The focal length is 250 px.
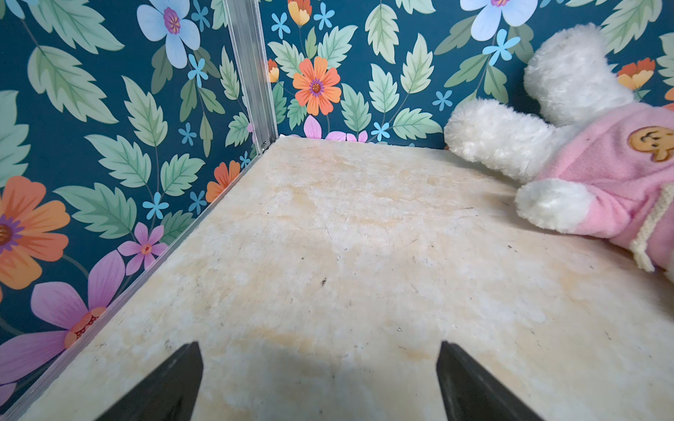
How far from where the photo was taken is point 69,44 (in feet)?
0.699

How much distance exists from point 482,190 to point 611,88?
0.149m

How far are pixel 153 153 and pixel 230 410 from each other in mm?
288

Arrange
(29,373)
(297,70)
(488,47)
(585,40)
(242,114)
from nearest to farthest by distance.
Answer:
(29,373), (585,40), (488,47), (297,70), (242,114)

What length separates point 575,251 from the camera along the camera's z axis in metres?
0.248

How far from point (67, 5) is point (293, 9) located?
252 millimetres

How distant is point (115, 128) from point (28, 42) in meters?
0.083

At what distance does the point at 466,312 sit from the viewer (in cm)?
20.3

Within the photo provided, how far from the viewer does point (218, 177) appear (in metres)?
0.407

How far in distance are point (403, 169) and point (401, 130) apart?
0.300 feet

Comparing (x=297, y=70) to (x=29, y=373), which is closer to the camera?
(x=29, y=373)

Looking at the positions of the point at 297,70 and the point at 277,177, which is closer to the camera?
the point at 277,177

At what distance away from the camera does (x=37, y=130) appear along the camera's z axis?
0.198 meters

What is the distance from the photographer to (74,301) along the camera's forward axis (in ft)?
0.758

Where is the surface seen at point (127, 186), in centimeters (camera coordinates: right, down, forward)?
(-24.2, -2.6, 27.4)

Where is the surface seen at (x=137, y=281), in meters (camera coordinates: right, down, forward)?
(-0.196, 0.065, 0.233)

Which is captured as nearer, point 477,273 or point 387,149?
point 477,273

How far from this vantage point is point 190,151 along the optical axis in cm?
35.3

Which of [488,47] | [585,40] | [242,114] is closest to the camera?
[585,40]

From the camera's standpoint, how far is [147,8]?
0.901 ft

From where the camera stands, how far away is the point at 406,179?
351mm

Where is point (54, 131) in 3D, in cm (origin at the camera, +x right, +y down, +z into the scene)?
(-25.2, -6.6, 20.9)

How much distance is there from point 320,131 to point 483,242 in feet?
1.034
